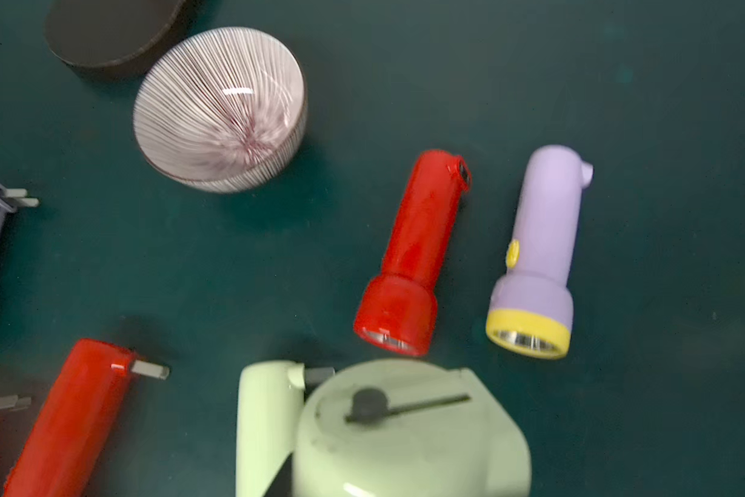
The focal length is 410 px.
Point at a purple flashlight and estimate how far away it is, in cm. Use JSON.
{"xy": [531, 306], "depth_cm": 22.7}
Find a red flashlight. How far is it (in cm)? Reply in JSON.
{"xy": [397, 308], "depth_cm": 23.4}
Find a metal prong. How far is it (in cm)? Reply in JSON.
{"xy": [14, 402], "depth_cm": 25.5}
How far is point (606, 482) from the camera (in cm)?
23.1
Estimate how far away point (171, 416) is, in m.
0.259
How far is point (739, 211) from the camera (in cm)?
28.1
